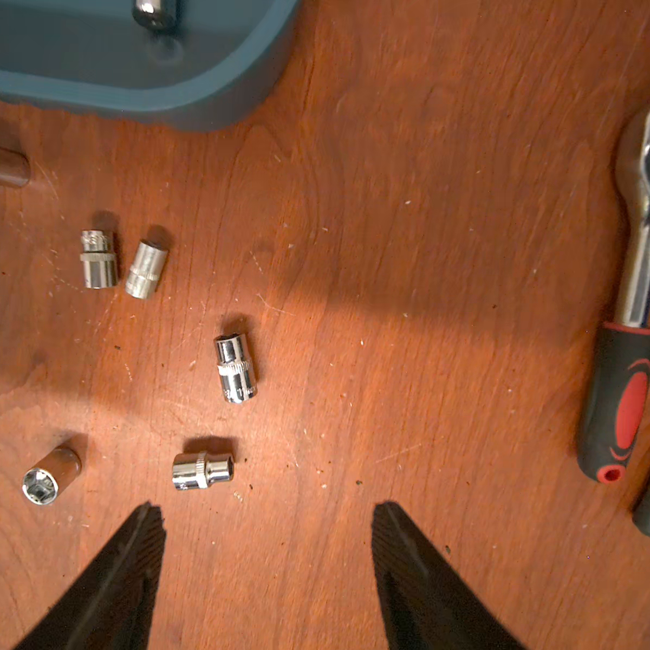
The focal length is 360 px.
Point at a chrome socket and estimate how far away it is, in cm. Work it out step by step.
Pixel: (234, 350)
Opposite edges: (229, 335), (242, 402)
Span in the image = √((242 - 229)² + (402 - 335)²) = 68 px
Physical span ≈ 3.0 cm
Depth = focal length · physical span / span in the image = 360 · 3.0 / 68 = 15.9 cm
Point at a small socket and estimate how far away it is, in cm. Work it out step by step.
Pixel: (197, 470)
Opposite edges: (172, 472), (233, 468)
Span in the image = √((233 - 172)² + (472 - 468)²) = 61 px
Physical span ≈ 3.1 cm
Depth = focal length · physical span / span in the image = 360 · 3.1 / 61 = 18.3 cm
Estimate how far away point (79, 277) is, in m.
0.19
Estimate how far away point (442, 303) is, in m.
0.17
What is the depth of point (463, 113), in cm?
15.6
